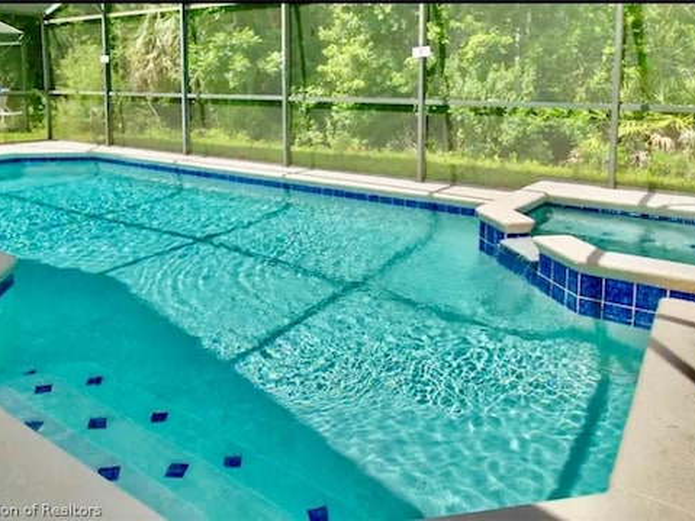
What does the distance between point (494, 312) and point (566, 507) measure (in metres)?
2.69

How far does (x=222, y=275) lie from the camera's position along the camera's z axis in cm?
573

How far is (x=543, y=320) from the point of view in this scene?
189 inches

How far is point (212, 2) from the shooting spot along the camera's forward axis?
10670mm

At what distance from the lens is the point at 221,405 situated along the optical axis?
3518mm

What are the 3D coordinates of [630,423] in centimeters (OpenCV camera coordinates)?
(101, 58, 278)

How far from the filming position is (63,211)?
8223mm

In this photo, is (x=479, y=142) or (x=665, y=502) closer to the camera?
(x=665, y=502)

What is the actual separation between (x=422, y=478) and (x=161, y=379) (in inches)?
59.5

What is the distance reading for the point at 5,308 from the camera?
4.72 metres

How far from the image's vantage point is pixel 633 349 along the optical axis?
432 centimetres

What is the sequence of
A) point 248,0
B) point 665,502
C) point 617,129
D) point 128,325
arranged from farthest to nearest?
1. point 248,0
2. point 617,129
3. point 128,325
4. point 665,502

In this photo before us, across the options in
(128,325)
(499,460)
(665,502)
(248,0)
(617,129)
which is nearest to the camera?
(665,502)

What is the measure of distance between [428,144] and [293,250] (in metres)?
3.11

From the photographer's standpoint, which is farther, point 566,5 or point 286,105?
point 286,105

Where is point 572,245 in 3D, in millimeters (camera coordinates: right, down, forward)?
(1494, -96, 5177)

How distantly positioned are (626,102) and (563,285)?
3432mm

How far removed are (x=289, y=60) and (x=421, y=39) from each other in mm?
2119

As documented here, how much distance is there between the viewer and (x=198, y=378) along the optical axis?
3837mm

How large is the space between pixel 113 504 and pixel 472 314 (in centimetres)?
304

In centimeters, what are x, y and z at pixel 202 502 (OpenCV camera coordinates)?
(-51, 86, 271)

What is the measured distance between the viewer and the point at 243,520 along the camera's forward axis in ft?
8.64

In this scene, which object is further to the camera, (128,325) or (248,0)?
(248,0)
